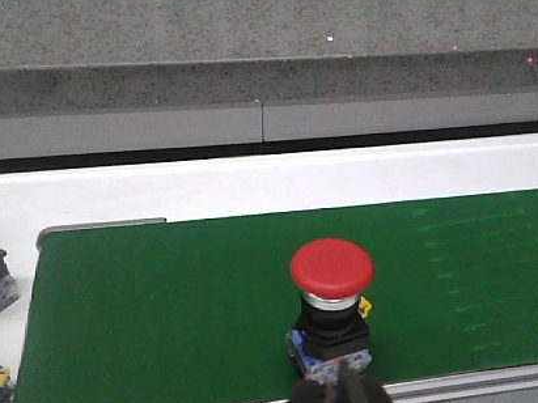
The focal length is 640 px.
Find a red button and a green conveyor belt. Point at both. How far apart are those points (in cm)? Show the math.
Red button: pixel (331, 268), depth ≈ 29.1 cm
Green conveyor belt: pixel (157, 318), depth ≈ 36.4 cm
Offset in the image plane ≈ 10.3 cm
Depth offset = 36.4 - 29.1 = 7.3 cm
Distance = √(offset in the image plane² + depth offset²) = √(10.3² + 7.3²) = 12.6 cm
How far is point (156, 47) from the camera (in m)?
0.53
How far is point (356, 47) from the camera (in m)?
0.55
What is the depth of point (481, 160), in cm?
61.0
